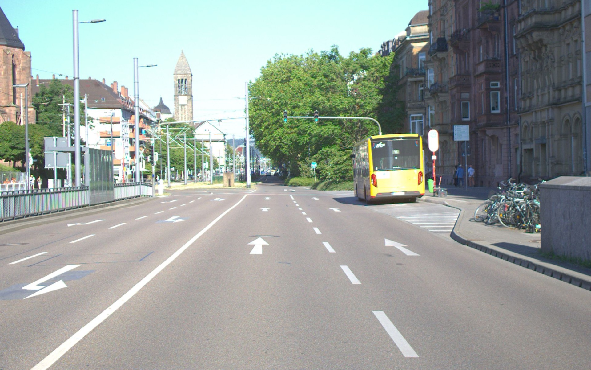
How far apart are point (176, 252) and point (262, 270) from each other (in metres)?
4.19

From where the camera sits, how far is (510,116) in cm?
7098

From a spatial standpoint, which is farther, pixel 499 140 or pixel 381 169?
pixel 499 140

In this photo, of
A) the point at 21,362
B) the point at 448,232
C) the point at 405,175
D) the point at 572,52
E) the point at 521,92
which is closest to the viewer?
the point at 21,362

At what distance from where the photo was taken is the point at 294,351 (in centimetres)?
937

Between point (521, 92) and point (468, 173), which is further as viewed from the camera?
point (468, 173)

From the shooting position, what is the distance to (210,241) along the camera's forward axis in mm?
23594

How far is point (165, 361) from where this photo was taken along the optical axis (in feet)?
28.7

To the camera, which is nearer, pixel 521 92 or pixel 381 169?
pixel 381 169

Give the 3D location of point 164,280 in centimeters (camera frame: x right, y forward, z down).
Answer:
(-187, 1536, 144)

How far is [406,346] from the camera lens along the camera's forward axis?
378 inches

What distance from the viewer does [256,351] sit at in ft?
30.8

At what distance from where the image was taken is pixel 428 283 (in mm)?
15346

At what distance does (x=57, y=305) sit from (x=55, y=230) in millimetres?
18990

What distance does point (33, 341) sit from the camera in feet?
33.0

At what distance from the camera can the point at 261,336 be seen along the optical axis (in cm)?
1016

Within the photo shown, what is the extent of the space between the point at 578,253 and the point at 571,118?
4169 centimetres

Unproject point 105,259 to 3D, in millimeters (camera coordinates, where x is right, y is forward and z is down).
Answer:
(-3543, 19859, 1463)

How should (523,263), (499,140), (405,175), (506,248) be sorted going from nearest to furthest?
(523,263)
(506,248)
(405,175)
(499,140)

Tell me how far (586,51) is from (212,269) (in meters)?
41.1

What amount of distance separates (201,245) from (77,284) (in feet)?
23.8

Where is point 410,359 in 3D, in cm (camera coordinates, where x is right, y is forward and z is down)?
(100, 899, 150)

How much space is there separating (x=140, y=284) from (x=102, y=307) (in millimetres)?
2477
